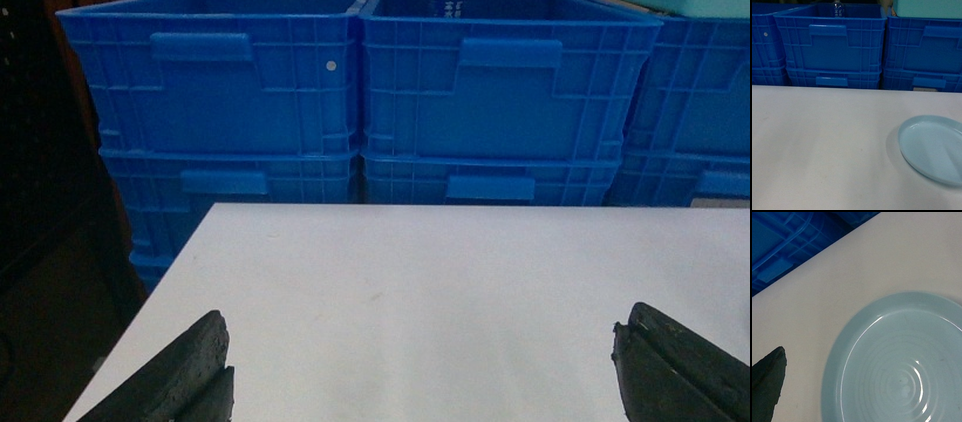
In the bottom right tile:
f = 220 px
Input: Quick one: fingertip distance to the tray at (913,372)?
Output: 4.6 inches.
